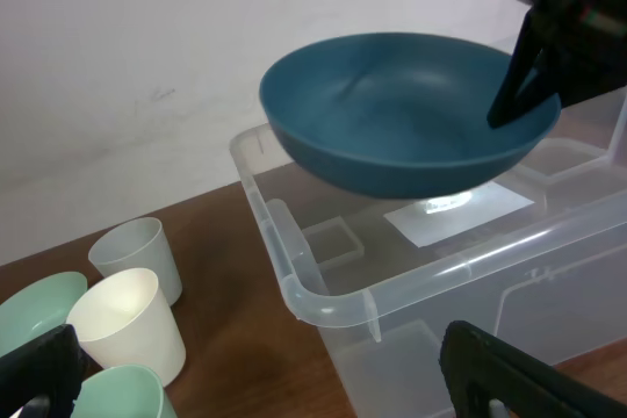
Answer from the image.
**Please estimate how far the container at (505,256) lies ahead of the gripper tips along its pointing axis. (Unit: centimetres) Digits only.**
5.3

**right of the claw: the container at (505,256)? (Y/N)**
Y

